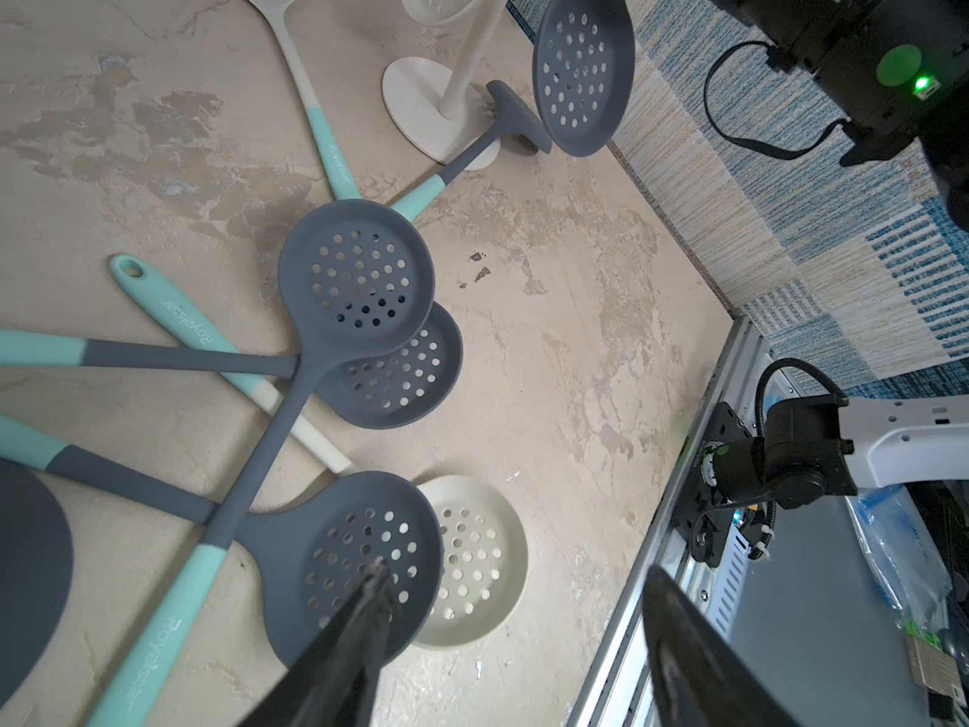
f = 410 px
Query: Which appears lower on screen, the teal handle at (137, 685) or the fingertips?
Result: The teal handle at (137, 685) is lower in the photo.
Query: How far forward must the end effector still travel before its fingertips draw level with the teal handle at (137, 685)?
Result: The approach-axis offset between the TCP and the teal handle at (137, 685) is 4.2cm.
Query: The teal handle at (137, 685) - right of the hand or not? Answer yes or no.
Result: No
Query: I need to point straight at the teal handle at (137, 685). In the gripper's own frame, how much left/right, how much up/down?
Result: To line the gripper up with the teal handle at (137, 685) in its own frame, it should move 18.0cm to the left and 13.0cm down.
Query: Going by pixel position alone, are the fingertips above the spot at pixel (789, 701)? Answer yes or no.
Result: Yes.
